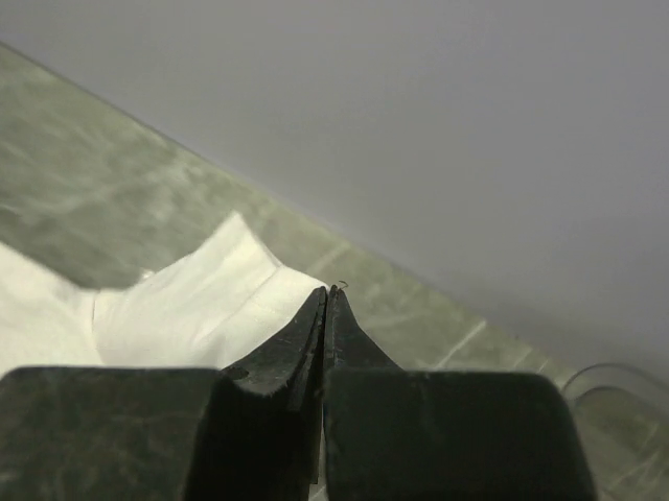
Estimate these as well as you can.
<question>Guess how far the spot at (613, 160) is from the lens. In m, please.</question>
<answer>0.215 m.</answer>
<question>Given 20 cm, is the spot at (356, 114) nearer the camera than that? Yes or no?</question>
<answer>No.</answer>
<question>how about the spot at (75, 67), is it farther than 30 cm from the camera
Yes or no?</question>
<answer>Yes.</answer>
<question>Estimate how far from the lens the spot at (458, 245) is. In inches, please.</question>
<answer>12.9 in.</answer>
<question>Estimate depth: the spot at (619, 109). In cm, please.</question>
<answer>19.7 cm.</answer>
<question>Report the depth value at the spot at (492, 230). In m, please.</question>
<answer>0.297 m.</answer>
